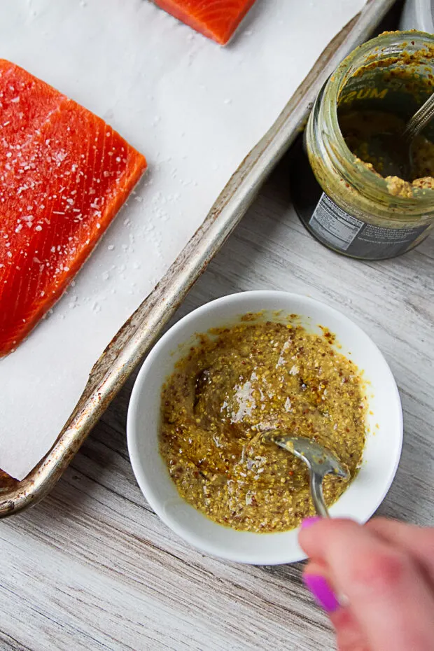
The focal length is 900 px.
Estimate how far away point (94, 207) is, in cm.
43.7
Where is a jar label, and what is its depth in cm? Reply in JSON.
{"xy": [359, 233], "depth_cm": 41.0}
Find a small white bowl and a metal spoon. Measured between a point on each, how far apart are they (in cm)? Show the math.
Small white bowl: pixel (150, 428), depth ≈ 40.3 cm
Metal spoon: pixel (313, 463), depth ≈ 38.6 cm
Offset across the image ≈ 7.3 cm
Depth offset = 40.3 − 38.6 = 1.7 cm
Total distance = √(offset across the image² + depth offset²) = √(7.3² + 1.7²) = 7.5 cm
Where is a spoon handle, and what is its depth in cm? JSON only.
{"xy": [318, 495], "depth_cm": 37.8}
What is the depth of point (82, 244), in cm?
43.3
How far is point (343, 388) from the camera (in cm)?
41.3
